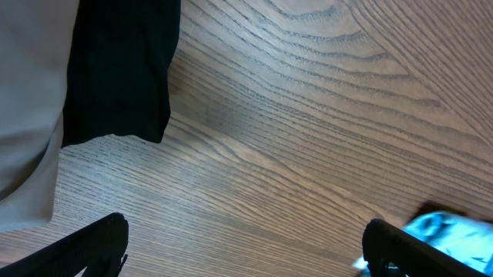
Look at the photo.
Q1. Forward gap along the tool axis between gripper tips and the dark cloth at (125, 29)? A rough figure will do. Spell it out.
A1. Four centimetres

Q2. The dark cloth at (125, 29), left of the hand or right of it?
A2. Left

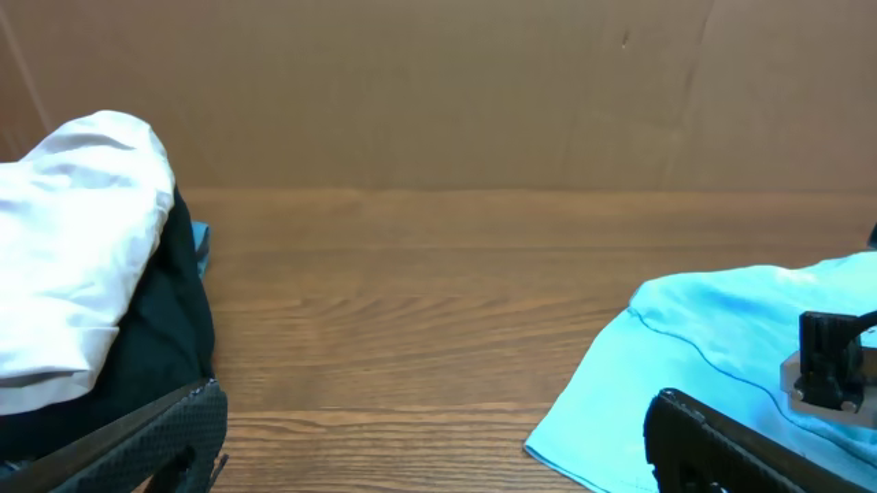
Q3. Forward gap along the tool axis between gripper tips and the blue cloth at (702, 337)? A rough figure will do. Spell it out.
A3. Twenty-two centimetres

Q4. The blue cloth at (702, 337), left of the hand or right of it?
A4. Right

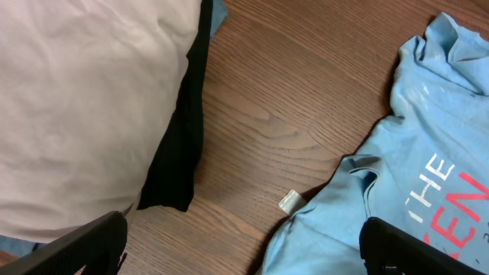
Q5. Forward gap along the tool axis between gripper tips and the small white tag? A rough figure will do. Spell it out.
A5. Sixteen centimetres

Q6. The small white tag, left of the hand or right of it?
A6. Right

